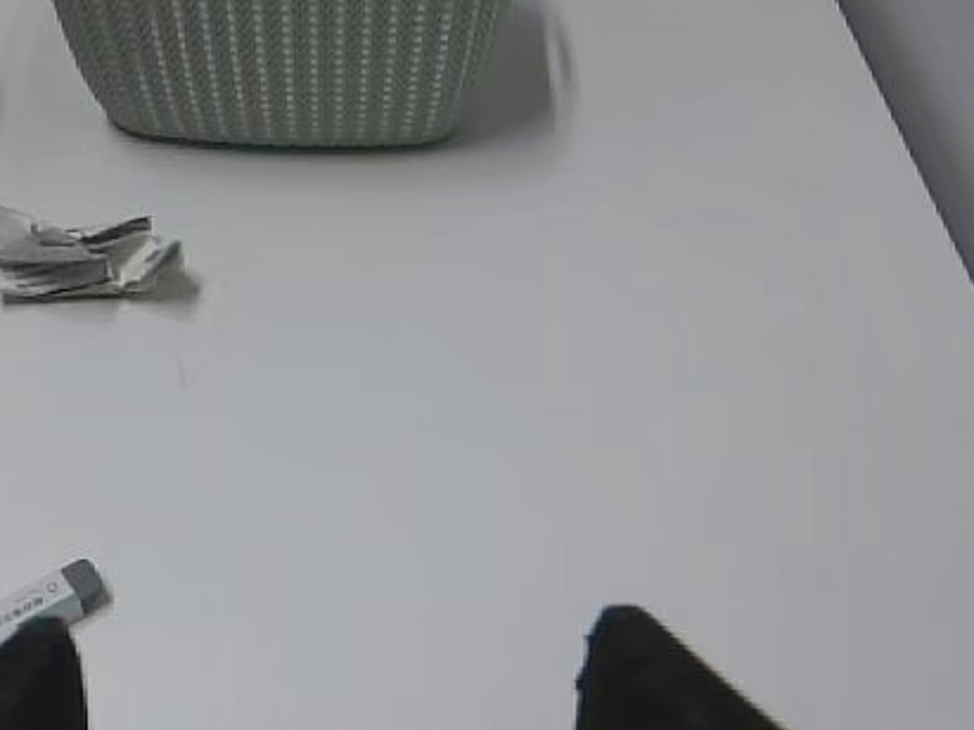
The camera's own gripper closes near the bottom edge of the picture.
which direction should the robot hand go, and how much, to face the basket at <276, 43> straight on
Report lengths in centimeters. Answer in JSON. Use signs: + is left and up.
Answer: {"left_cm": 1.8, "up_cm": 3.3}
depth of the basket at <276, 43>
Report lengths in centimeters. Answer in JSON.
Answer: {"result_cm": 47.1}
